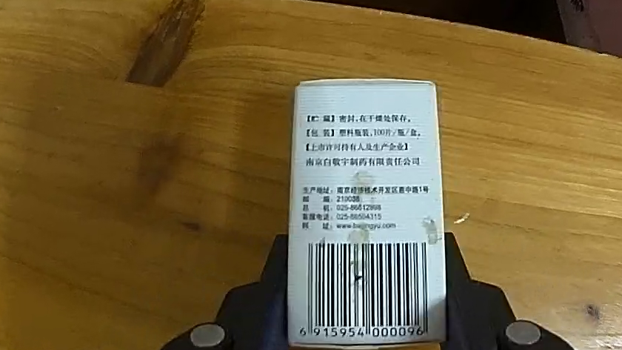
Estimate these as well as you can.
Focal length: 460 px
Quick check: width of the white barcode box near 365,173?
1.4 inches.

